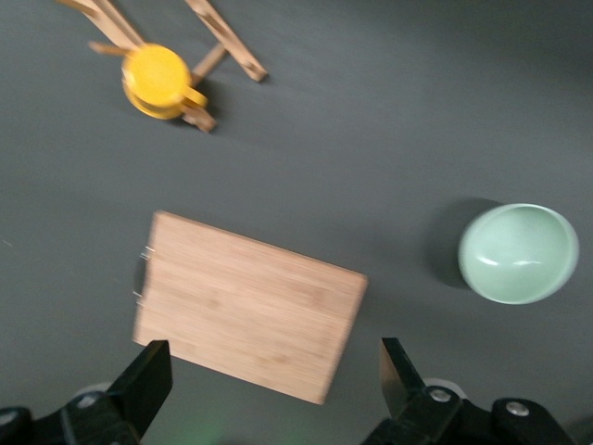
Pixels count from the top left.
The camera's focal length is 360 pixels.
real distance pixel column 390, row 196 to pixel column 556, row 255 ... 22 cm
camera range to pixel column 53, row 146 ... 55 cm
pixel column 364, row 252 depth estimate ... 53 cm
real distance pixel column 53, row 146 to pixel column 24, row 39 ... 15 cm
